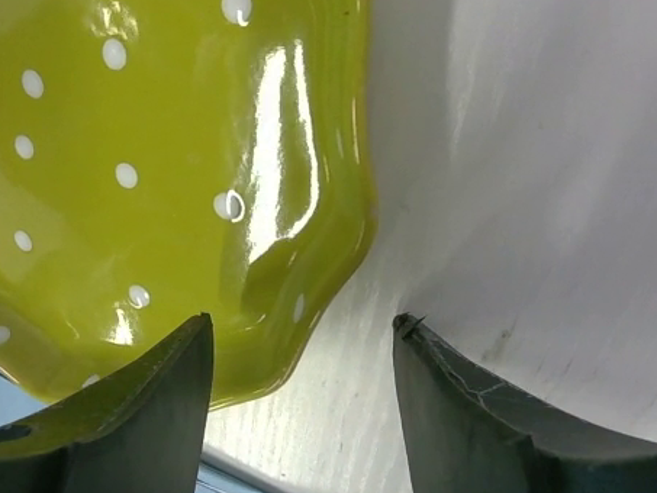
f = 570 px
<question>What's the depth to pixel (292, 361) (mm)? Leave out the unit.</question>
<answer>161</answer>
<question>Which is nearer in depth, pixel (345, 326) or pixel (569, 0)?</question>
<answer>pixel (569, 0)</answer>
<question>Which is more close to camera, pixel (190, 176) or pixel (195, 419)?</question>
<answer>pixel (195, 419)</answer>
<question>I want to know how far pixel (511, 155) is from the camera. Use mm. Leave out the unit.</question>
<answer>126</answer>
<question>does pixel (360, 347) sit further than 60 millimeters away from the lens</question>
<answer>yes</answer>
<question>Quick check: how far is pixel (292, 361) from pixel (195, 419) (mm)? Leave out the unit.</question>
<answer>46</answer>
